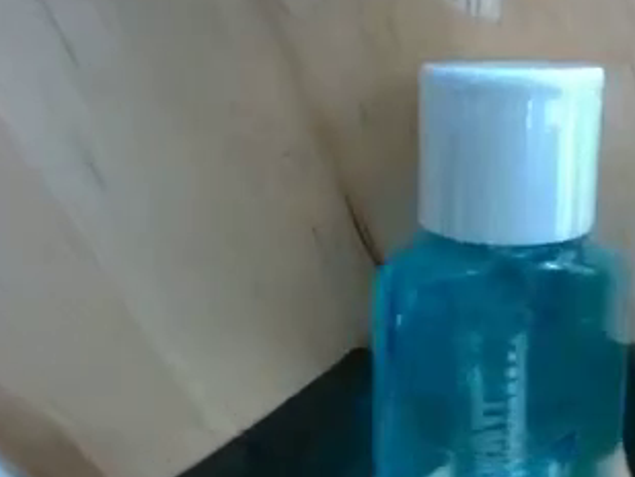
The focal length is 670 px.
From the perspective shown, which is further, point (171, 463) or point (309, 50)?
point (171, 463)

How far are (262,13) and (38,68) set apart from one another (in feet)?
0.100

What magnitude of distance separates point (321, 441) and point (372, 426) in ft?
0.070

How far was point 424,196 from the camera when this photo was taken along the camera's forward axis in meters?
0.086

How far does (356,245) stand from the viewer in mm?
98

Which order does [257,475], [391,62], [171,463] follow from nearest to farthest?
[257,475]
[391,62]
[171,463]

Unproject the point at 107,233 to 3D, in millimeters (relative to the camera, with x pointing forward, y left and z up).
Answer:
(103, 29, 1)

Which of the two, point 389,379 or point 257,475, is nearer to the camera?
point 257,475

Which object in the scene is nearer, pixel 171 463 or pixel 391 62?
pixel 391 62

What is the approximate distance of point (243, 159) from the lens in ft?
0.315

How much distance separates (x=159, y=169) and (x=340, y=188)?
0.025m

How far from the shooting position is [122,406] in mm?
113

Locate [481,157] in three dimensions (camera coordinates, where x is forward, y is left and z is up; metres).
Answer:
(0.079, -0.020, 0.010)

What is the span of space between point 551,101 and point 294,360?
0.181 ft

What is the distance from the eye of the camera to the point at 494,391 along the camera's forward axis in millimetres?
83

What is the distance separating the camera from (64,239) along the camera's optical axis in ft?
0.343

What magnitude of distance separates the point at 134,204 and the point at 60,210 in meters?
0.011

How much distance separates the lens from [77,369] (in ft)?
0.367

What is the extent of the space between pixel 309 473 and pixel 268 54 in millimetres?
53

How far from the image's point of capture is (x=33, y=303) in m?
0.109

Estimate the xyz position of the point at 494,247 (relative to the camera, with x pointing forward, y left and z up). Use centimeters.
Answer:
(8.2, -2.2, -0.1)

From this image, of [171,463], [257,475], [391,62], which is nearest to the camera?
[257,475]

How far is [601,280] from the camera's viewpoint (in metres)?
0.083
